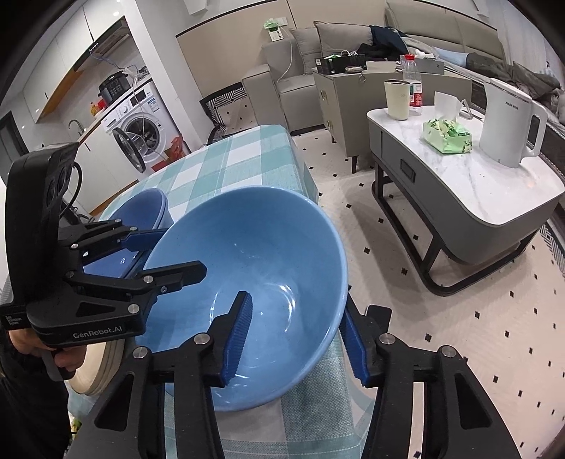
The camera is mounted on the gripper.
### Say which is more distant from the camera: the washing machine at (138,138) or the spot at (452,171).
The washing machine at (138,138)

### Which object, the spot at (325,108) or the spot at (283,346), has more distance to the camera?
The spot at (325,108)

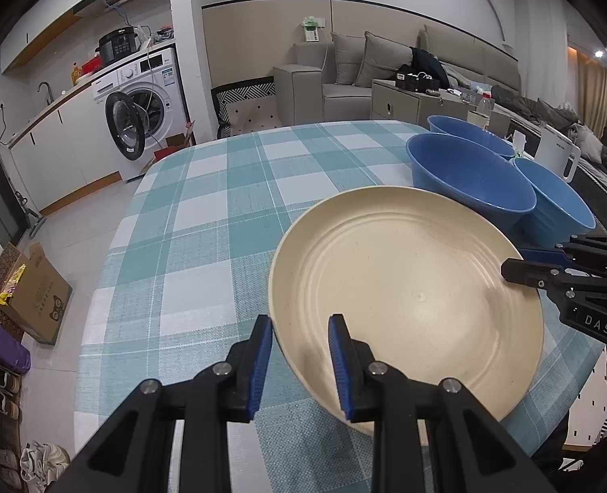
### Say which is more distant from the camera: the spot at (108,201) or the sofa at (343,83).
The sofa at (343,83)

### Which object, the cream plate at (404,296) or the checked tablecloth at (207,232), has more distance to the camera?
The checked tablecloth

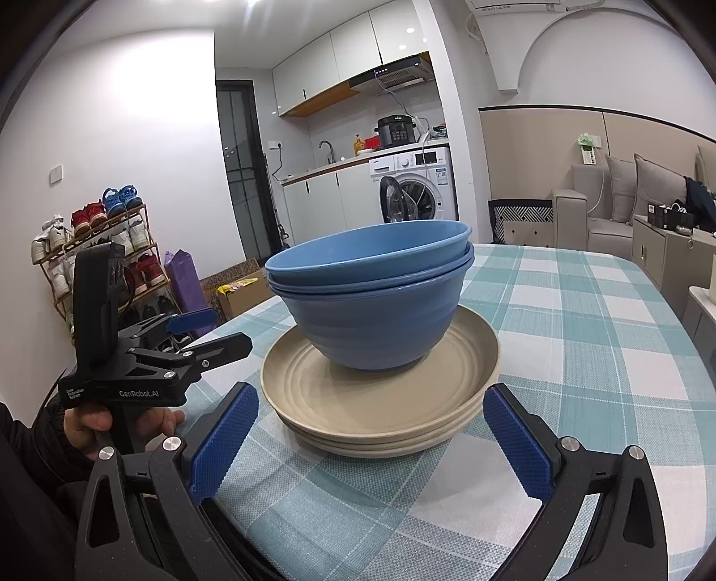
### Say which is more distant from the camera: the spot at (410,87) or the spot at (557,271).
The spot at (410,87)

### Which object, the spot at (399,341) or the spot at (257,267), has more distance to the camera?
The spot at (257,267)

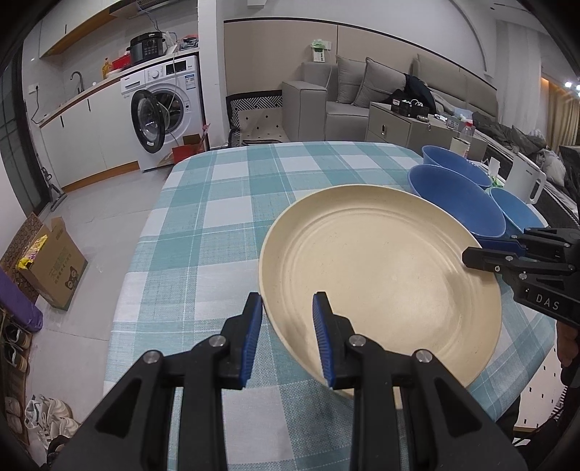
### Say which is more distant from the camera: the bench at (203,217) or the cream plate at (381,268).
The bench

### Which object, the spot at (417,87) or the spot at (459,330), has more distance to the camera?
The spot at (417,87)

